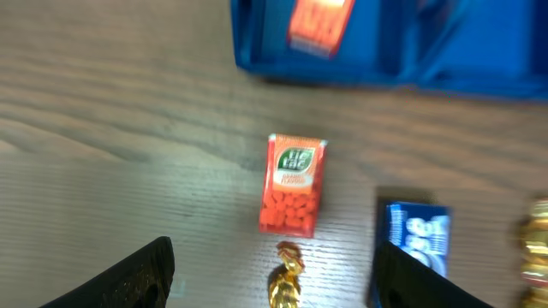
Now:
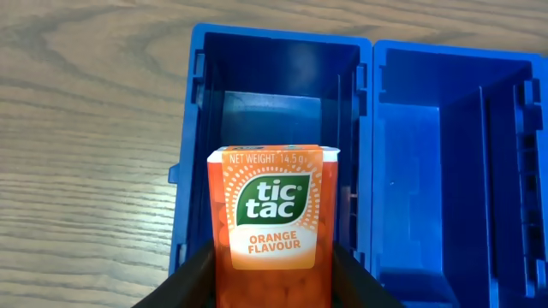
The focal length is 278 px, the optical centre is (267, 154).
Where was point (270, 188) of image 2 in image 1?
moved
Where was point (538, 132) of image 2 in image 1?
out of view
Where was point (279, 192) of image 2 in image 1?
moved
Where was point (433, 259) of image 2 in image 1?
[517, 55]
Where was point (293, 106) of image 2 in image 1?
out of view
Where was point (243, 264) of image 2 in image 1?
moved
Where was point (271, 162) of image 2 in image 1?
moved
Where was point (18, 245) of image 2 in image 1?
[59, 30]
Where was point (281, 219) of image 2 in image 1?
moved
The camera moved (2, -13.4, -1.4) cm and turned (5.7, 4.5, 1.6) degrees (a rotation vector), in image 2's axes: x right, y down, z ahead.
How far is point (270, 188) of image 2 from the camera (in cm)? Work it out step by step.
Same point in image 1: it moved, so can't triangulate
Depth ≈ 7.9 cm
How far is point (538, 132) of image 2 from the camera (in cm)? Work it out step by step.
Same point in image 1: out of view, so can't triangulate
Depth ≈ 15.0 cm
